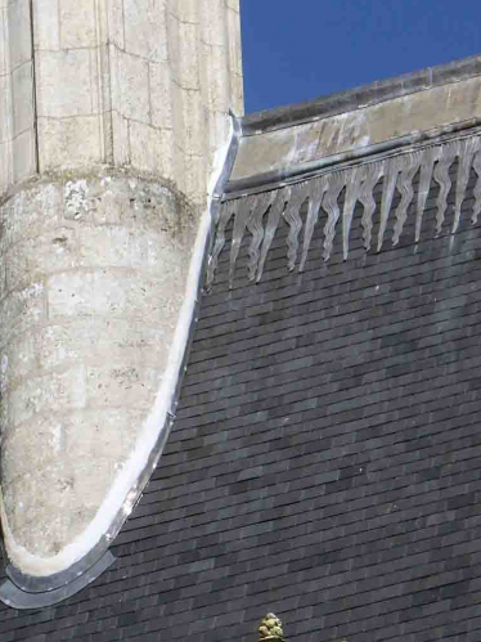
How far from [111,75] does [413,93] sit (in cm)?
241

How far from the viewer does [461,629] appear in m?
25.0

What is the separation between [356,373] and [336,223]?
1786mm

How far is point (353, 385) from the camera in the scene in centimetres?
2743

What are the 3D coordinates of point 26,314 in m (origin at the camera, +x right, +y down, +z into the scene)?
(-1.67, -0.05, 28.73)

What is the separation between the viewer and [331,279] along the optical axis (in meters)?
28.4

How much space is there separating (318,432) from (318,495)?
2.19 ft

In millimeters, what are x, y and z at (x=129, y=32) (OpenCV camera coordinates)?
(-895, -2317, 29607)

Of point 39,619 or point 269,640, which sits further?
point 39,619

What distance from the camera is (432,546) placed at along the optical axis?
2580cm

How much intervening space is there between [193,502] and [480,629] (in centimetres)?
318

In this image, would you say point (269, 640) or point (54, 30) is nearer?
point (269, 640)

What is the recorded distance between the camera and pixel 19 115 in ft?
97.3

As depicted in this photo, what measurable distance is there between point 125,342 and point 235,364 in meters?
0.89

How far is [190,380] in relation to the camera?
28.4m

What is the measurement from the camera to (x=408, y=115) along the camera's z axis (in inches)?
1151

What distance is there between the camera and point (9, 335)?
28.8 m

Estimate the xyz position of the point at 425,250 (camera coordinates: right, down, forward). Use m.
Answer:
(1.41, -0.54, 28.15)

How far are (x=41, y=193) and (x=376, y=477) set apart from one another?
416 cm

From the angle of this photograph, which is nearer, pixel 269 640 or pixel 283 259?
pixel 269 640

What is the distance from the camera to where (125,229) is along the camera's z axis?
28.8 metres
